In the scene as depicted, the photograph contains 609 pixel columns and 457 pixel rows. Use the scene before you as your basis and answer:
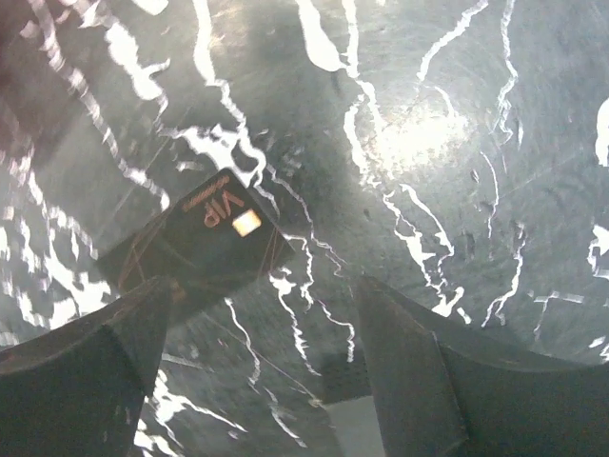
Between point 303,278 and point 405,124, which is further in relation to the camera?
point 303,278

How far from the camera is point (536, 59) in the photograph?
6.50 inches

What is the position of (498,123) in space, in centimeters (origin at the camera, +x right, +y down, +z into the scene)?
(7.8, -4.3, 17.5)

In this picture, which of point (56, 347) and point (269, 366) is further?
point (269, 366)

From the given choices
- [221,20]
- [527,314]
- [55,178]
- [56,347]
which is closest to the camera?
[56,347]

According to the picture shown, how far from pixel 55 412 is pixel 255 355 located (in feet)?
0.537

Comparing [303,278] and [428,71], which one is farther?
[303,278]

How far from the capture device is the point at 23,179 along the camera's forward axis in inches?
6.74

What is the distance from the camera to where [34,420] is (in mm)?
56

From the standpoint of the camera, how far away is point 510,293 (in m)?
0.212

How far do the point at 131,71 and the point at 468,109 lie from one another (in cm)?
13.5

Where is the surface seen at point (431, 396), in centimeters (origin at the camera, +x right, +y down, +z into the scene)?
(2.4, 3.2, 8.0)

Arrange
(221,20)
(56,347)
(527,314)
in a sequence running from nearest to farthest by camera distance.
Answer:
(56,347) → (221,20) → (527,314)

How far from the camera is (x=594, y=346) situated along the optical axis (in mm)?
229

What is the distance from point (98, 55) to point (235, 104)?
5.6cm

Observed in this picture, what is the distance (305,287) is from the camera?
20.3 cm

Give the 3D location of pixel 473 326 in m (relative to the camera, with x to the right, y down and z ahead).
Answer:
(0.086, 0.050, 0.219)

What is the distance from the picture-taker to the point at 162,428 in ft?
0.791

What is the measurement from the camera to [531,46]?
6.42 inches

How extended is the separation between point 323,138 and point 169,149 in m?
0.065

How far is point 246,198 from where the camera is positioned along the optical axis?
182 millimetres

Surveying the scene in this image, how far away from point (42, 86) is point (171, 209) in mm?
71

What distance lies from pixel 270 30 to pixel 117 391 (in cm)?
13.2
